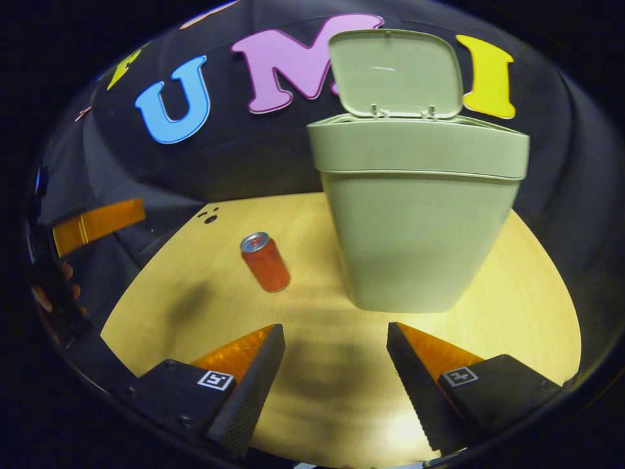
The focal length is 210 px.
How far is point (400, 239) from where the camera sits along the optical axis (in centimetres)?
18.0

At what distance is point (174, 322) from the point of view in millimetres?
346

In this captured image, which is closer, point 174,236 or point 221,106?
point 221,106

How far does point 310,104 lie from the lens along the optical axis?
39.5cm

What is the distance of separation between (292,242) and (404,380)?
1.375ft

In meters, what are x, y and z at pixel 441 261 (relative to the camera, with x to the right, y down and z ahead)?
(0.130, 0.030, 0.181)

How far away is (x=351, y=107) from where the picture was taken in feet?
0.852

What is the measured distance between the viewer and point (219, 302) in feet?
1.230

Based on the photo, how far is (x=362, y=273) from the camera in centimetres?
23.3

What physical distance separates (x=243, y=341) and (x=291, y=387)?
182 millimetres

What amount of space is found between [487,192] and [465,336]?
0.748 feet

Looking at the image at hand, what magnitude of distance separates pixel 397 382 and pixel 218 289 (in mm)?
388

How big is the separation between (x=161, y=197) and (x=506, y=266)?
1190 millimetres

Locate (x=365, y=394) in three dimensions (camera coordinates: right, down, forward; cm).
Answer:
(5.9, 22.4, 18.1)

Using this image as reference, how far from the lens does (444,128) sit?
0.100 meters

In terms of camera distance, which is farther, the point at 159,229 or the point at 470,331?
the point at 159,229

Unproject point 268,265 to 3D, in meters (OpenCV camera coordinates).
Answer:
(-0.071, 0.056, 0.328)

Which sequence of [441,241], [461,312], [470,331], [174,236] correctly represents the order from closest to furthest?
[441,241] → [470,331] → [461,312] → [174,236]

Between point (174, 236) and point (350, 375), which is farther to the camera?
point (174, 236)

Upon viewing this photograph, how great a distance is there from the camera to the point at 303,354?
253 mm

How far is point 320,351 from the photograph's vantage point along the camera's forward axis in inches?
9.93

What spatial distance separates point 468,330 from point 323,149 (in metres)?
0.314

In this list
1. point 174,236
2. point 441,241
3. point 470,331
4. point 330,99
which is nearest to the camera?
point 441,241
